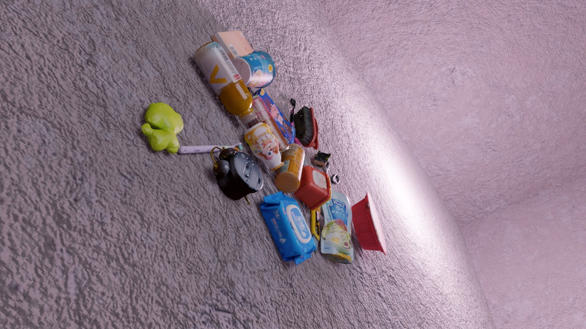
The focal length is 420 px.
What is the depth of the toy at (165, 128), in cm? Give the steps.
Edge pixels: (160, 102), (160, 150)
True size parallel to the image plane ≈ 8.0 cm
Size in the image = 150 − 102 = 48 px
Distance from the camera = focal length × true size / size in the image = 420 × 8.0 / 48 = 70.0 cm
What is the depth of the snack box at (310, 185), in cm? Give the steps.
Edge pixels: (309, 166), (310, 210)
True size parallel to the image plane ≈ 11.0 cm
Size in the image = √((310 − 309)² + (210 − 166)²) = 44 px
Distance from the camera = focal length × true size / size in the image = 420 × 11.0 / 44 = 105.0 cm
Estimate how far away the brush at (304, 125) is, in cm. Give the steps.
Edge pixels: (303, 106), (309, 147)
True size parallel to the image plane ≈ 12.4 cm
Size in the image = √((309 − 303)² + (147 − 106)²) = 41 px
Distance from the camera = focal length × true size / size in the image = 420 × 12.4 / 41 = 127.0 cm
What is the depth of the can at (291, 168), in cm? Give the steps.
Edge pixels: (295, 143), (285, 192)
True size parallel to the image plane ≈ 12.2 cm
Size in the image = √((295 − 285)² + (192 − 143)²) = 50 px
Distance from the camera = focal length × true size / size in the image = 420 × 12.2 / 50 = 102.5 cm
